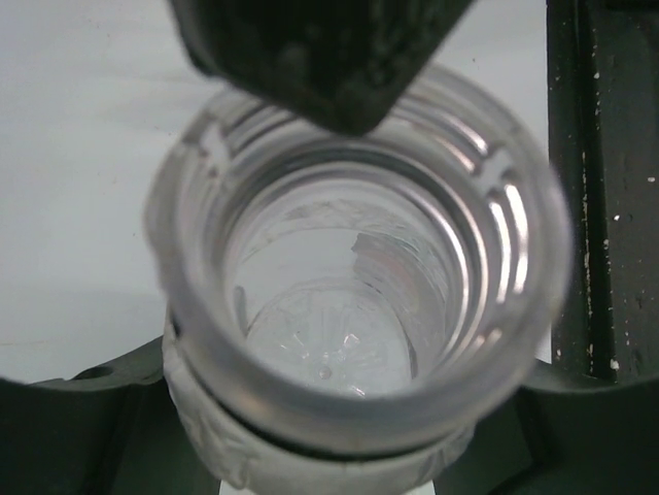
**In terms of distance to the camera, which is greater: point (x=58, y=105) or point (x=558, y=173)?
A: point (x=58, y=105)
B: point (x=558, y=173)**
A

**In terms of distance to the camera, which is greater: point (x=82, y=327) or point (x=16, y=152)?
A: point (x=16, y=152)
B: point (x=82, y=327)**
A

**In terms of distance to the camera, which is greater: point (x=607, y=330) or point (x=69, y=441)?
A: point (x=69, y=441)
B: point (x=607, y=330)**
B

